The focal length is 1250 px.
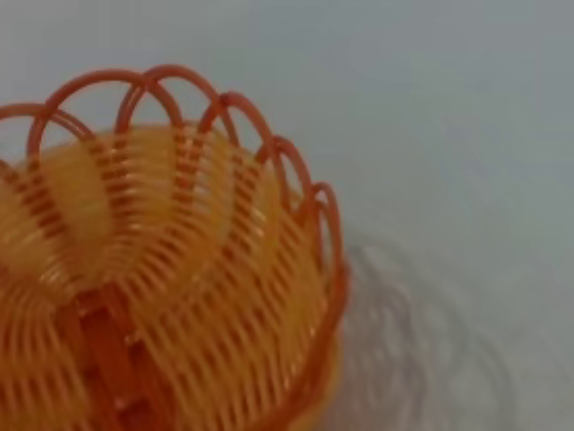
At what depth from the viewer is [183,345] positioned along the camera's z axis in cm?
30.3

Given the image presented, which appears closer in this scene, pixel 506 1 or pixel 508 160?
pixel 508 160

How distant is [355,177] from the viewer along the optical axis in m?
0.357

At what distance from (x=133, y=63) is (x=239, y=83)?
58 mm

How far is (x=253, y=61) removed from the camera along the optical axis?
0.437 m

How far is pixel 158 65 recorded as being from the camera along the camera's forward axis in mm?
458

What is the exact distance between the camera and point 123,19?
1.647 feet

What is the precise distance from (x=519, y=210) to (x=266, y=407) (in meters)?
0.093

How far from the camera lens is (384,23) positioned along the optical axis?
428 millimetres

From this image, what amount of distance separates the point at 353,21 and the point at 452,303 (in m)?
0.165

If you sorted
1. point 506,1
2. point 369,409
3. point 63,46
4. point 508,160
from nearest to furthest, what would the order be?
point 369,409 → point 508,160 → point 506,1 → point 63,46

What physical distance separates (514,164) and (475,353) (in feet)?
0.240

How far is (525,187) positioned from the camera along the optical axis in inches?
12.88

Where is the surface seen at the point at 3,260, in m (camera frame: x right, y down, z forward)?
(-0.076, 0.012, 0.338)

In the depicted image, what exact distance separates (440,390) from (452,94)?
0.127m

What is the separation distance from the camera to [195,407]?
28.4 centimetres

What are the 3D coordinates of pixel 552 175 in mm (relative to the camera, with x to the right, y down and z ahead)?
(69, -11, 329)

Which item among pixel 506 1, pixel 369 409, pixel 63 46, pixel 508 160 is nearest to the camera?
pixel 369 409

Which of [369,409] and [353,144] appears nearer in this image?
[369,409]

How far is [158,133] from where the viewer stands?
33.8 centimetres

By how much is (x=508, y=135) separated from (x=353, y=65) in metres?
0.079

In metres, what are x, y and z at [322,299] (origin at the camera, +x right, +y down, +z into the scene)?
(0.007, 0.017, 0.260)
